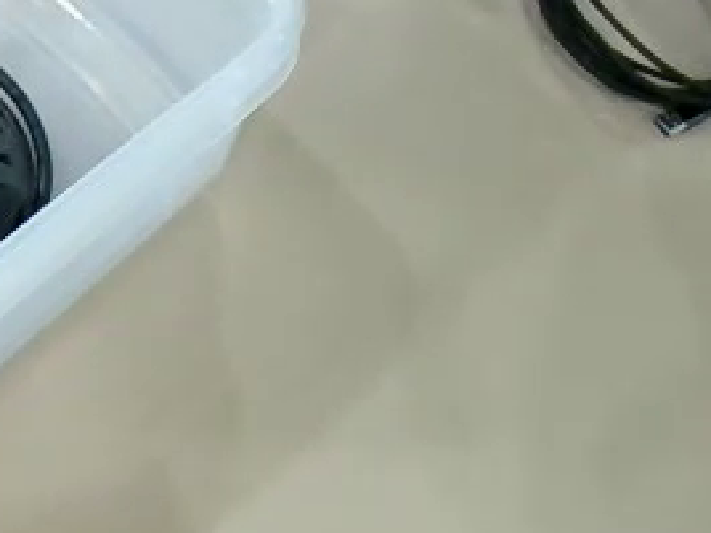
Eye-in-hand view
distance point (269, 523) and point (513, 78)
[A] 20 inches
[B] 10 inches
[B] 10 inches
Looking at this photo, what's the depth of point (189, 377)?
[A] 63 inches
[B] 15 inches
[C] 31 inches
[B] 15 inches
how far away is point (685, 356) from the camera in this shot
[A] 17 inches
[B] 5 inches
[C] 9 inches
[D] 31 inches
[A] 17 inches
